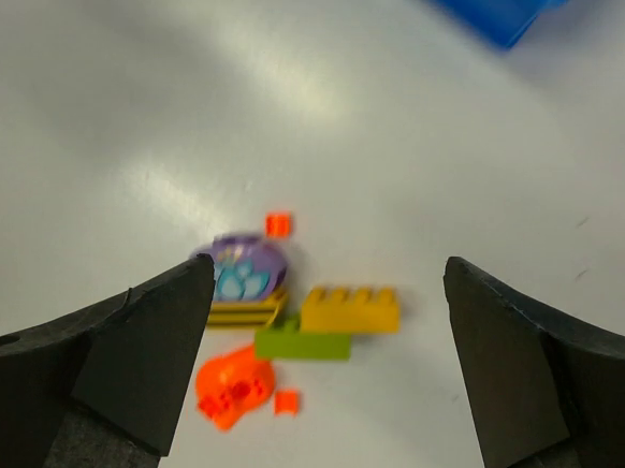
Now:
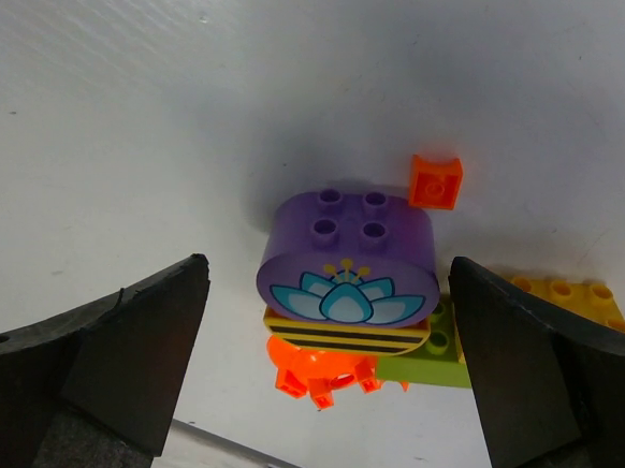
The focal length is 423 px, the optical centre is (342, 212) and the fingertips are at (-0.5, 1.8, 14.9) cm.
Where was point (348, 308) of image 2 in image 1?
[231, 288]
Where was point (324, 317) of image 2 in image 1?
[218, 297]
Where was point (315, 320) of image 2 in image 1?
[214, 301]
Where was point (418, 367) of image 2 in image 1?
[279, 339]
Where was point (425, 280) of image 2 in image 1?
[268, 260]
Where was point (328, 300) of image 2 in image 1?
[220, 282]
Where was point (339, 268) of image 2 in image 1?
[225, 254]
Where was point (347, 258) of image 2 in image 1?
[229, 248]
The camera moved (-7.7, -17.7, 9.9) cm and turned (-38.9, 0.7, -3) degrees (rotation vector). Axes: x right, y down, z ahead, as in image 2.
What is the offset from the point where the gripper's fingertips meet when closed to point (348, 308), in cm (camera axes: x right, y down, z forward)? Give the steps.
Same point in image 1: (231, 288)
Lens distortion: small
With the camera's turn undone = (231, 288) rotated by (38.9, -0.7, 3) degrees = (215, -27)
Parallax in y = -27 - 308 = -335 px
Pixels from centre = -27 - 212 = -239 px
Depth = (focal length * move down - pixels from centre * move ahead) / parallax = (423 * (-17.7) - (-239) * 9.9) / (-335) = (-7487.1 - (-2366.1)) / (-335) = -5121 / (-335) = 15.3 cm
Right of the camera = (x - centre x) * depth / focal length = (348 - 342) * 15.3 / 423 = 0.2 cm
Down from the camera = (y - centre y) * depth / focal length = (308 - 212) * 15.3 / 423 = 3.5 cm
Offset = (right, down, depth) - fingertips = (0.2, 3.5, 15.3) - (-0.5, 1.8, 14.9) = (0.7, 1.7, 0.4) cm
If I closed now, would that point be between the fingertips? maybe
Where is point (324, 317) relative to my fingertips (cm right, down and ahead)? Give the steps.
Same point in image 1: (218, 297)
Lens distortion: small
With the camera's turn undone = (218, 297) rotated by (38.9, -0.7, 3) degrees = (202, -17)
Parallax in y = -17 - 317 = -334 px
Pixels from centre = -17 - 212 = -229 px
Depth = (focal length * move down - pixels from centre * move ahead) / parallax = (423 * (-17.7) - (-229) * 9.9) / (-334) = (-7487.1 - (-2267.1)) / (-334) = -5220 / (-334) = 15.6 cm
Right of the camera = (x - centre x) * depth / focal length = (324 - 342) * 15.6 / 423 = -0.7 cm
Down from the camera = (y - centre y) * depth / focal length = (317 - 212) * 15.6 / 423 = 3.9 cm
Offset = (right, down, depth) - fingertips = (-0.7, 3.9, 15.6) - (-0.5, 1.8, 14.9) = (-0.2, 2.1, 0.7) cm
If I closed now, would that point be between the fingertips? no
